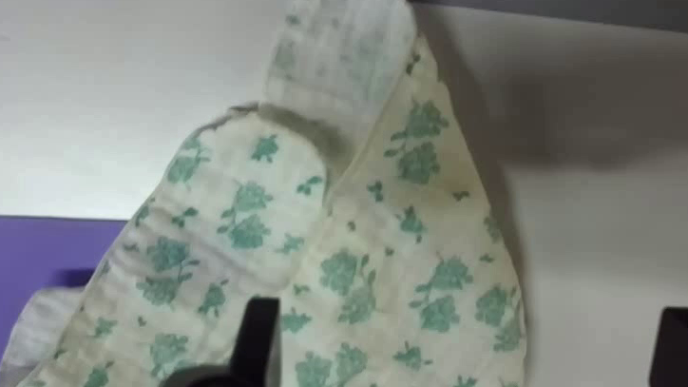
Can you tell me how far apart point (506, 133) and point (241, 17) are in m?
0.10

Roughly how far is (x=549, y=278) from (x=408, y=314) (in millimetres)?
62

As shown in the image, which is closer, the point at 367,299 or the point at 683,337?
the point at 683,337

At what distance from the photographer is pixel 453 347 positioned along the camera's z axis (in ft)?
0.81

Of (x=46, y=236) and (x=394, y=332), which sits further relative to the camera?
(x=46, y=236)

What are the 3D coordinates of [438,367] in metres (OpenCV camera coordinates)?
(0.034, 0.063, 0.248)

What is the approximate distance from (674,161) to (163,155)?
0.620 feet

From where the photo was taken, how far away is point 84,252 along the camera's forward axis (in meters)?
0.26

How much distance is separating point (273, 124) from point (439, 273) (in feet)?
0.25

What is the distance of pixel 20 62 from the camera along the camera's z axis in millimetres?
253

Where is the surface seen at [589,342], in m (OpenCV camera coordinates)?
(0.097, 0.059, 0.272)

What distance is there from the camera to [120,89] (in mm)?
255

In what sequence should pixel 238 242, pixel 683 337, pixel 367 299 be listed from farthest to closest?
1. pixel 238 242
2. pixel 367 299
3. pixel 683 337

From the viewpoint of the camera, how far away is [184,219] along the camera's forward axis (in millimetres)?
260

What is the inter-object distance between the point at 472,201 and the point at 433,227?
0.02 meters

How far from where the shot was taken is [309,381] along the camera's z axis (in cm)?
24.1

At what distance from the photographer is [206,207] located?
0.26m

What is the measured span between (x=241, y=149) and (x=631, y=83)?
0.14m

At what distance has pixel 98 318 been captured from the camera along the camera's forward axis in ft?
0.81

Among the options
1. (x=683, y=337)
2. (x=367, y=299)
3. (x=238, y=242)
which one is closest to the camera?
(x=683, y=337)

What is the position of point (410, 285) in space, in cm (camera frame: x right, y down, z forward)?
(2.3, 3.2, 24.2)

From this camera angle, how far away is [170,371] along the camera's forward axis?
259mm
